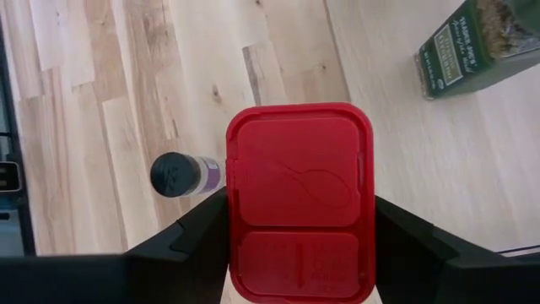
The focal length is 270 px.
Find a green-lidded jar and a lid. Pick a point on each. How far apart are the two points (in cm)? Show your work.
Green-lidded jar: pixel (481, 49), depth ≈ 14.4 cm
Lid: pixel (300, 193), depth ≈ 8.5 cm
Gap across the image ≈ 12.3 cm
Depth gap = 14.4 − 8.5 = 5.9 cm
Total distance = √(gap across the image² + depth gap²) = √(12.3² + 5.9²) = 13.6 cm
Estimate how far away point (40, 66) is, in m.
0.419
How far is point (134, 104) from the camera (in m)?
0.397
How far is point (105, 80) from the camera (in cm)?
40.5
